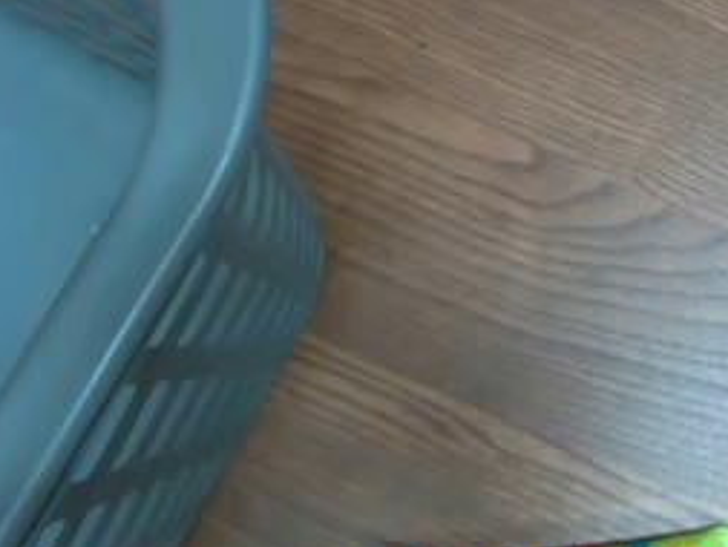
In this picture, how far from the camera is pixel (x=257, y=542), in centimetres? Round it. 44
distance from camera to pixel (x=4, y=254), in centimetres? Round it. 48
how far pixel (x=257, y=542) from pixel (x=663, y=369)
I need it in centimetres. Round it. 20
